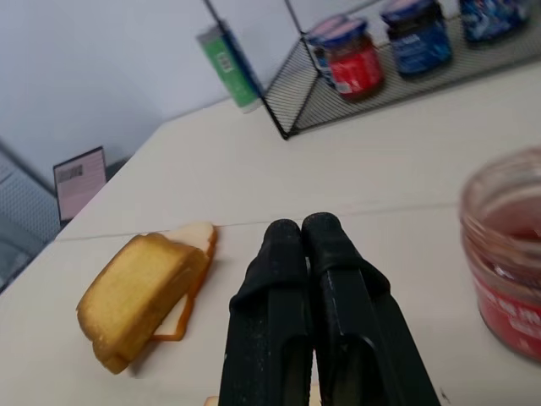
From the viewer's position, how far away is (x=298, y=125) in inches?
17.15

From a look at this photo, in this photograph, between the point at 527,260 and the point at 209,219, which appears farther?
the point at 209,219

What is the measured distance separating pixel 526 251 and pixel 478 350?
3.10 inches

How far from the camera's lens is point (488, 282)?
0.424 ft

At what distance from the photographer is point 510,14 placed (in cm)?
31.5

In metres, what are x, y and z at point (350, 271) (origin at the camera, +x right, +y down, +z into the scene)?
(0.017, 0.014, 0.068)

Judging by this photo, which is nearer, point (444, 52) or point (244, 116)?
point (444, 52)

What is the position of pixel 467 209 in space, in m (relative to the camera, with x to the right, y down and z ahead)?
(0.081, 0.002, 0.132)

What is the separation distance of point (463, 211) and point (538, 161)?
1.31 inches

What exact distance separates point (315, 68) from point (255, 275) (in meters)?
0.520

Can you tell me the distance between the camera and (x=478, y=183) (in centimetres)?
13.9

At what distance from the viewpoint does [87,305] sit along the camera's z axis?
0.317 m

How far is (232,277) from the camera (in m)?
0.288

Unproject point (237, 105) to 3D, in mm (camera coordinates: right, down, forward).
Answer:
(-50, -172, 580)

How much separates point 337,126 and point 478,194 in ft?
0.869

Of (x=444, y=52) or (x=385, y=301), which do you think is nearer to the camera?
(x=385, y=301)

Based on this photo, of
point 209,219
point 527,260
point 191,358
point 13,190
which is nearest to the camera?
point 527,260

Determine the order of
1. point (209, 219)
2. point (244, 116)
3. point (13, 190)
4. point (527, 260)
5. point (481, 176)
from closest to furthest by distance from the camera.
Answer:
point (527, 260)
point (481, 176)
point (209, 219)
point (244, 116)
point (13, 190)

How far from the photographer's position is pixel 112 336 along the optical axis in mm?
261

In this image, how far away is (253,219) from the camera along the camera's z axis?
1.105ft

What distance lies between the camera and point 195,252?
293 mm

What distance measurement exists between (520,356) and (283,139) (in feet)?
1.086

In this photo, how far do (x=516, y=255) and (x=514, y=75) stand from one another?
263mm
